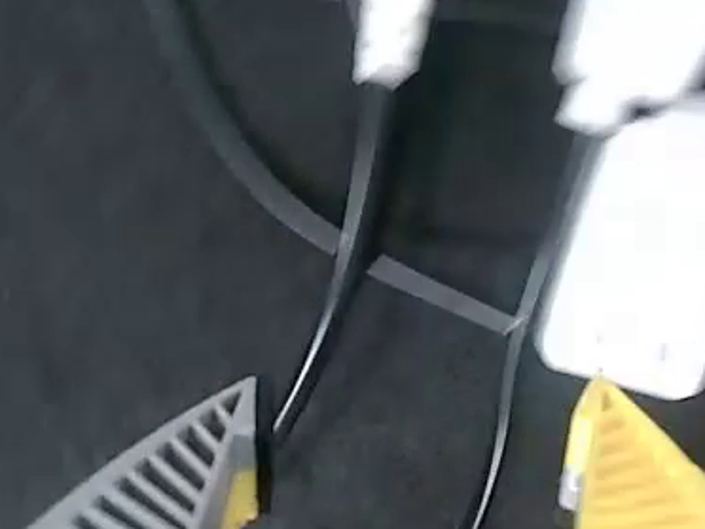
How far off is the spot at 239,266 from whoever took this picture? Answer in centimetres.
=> 18.5 cm
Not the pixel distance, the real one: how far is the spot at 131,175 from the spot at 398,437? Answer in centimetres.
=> 8.1 cm
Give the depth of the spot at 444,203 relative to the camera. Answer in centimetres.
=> 18.1 cm
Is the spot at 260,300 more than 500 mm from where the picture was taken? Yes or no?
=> no
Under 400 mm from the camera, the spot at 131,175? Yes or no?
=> yes
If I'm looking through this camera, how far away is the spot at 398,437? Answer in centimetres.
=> 18.8 cm
